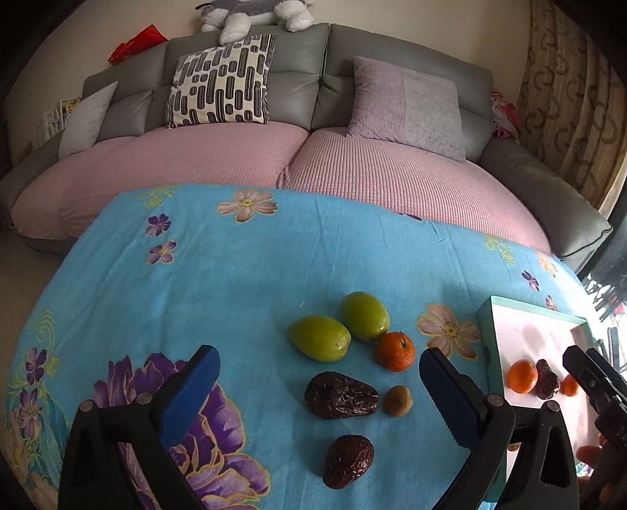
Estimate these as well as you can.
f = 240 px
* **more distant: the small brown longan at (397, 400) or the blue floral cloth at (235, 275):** the blue floral cloth
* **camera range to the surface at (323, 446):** 14.8 centimetres
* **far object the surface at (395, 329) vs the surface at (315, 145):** the surface at (315, 145)
